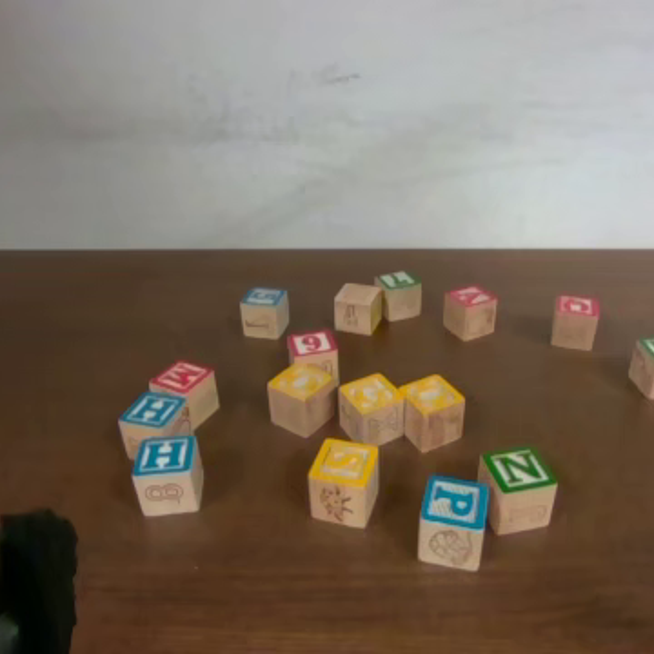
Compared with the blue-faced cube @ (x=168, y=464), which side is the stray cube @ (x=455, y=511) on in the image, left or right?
right
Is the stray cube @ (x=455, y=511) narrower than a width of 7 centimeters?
yes
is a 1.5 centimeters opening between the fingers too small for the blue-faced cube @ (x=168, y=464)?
yes
